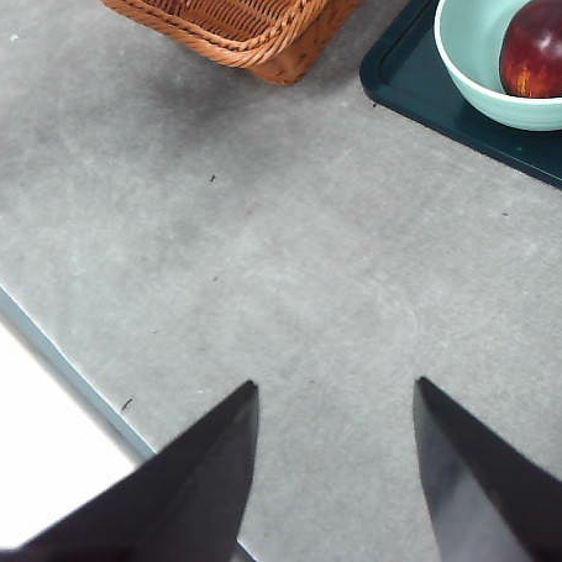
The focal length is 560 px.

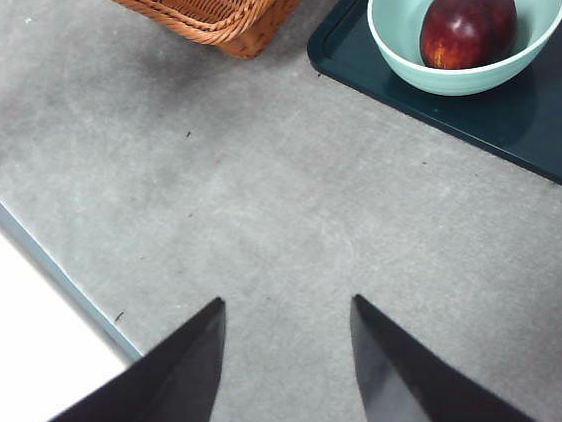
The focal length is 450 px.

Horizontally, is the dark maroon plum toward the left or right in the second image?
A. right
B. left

A. right

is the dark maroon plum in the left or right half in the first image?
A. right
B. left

A. right

